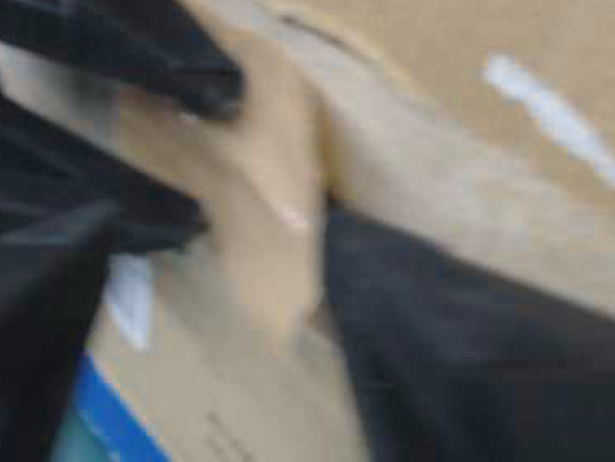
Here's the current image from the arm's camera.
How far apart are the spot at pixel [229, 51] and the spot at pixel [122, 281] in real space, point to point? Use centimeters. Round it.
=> 8 cm
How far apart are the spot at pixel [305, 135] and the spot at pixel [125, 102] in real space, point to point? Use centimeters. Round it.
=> 5 cm
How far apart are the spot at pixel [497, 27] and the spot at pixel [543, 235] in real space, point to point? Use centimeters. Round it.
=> 3 cm
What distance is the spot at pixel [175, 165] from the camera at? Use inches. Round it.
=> 8 in
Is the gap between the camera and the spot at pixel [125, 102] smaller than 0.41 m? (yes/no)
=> Yes
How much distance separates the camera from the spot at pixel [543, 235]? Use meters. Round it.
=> 0.13 m
